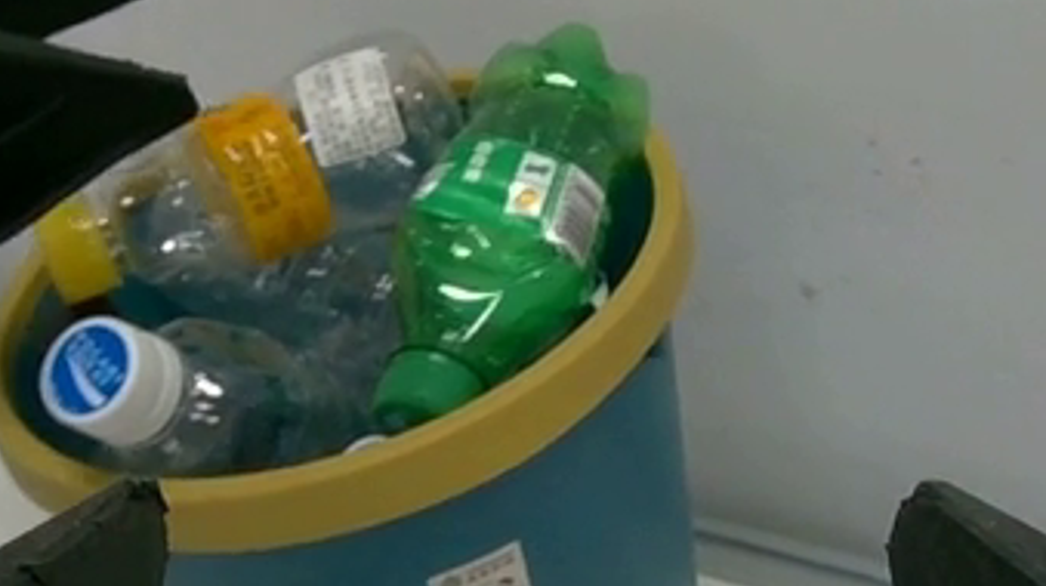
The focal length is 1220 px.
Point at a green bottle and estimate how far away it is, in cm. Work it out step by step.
Position in the image: (498, 257)
Endpoints: (412, 205), (597, 265)
Apparent span = √((597 − 412)² + (265 − 205)²) = 194 px
Actual span ≈ 5.9 cm
Distance from the camera = focal length × actual span ÷ apparent span = 1220 × 5.9 ÷ 194 = 37.1 cm
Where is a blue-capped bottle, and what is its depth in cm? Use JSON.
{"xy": [195, 396], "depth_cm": 33.5}
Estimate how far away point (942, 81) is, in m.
0.481
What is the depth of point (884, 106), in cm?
50.0
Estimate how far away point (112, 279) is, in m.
0.413
